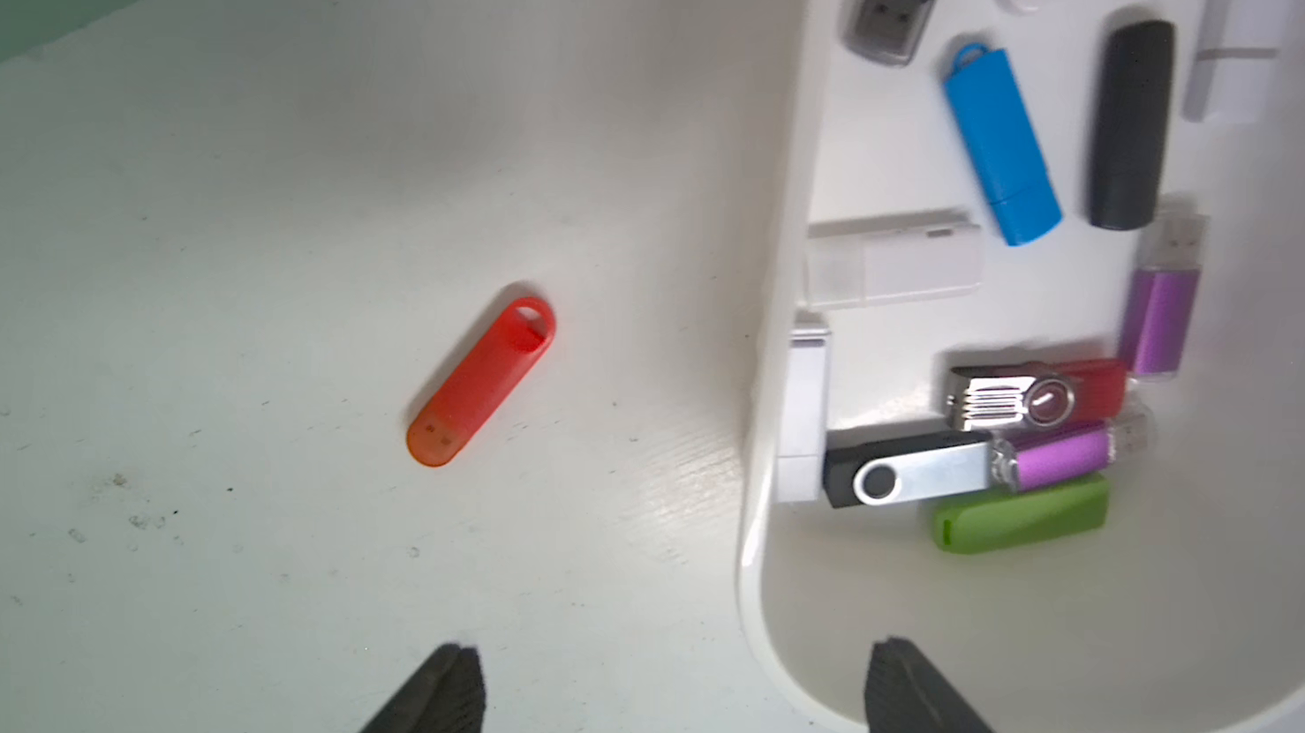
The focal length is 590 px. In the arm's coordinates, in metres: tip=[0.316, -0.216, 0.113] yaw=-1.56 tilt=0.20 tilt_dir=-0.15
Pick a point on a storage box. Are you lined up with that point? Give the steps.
Storage box: at (750, 572)
Where the gripper would land: (673, 405)
Offset right in the image ≈ 0.017 m
Offset up in the image ≈ -0.011 m
Image right, in the arm's axes = (cos(yaw), sin(yaw)) = (cos(-1.56), sin(-1.56)) = (0.011, -1.000)
Image up, in the arm's axes = (-sin(yaw), cos(yaw)) = (1.000, 0.011)
Move = offset right × image right + offset up × image up = 0.017 × (0.011, -1.000) + (-0.011) × (1.000, 0.011) = (-0.011, -0.017) m
Goal = tip + move = (0.316, -0.216) + (-0.011, -0.017) = (0.305, -0.233) m
Distance to move = √((-0.011)² + (-0.017)²) = 0.02025 m
Lined up (within 0.02 m)? 0.02025 ≥ 0.02, so no
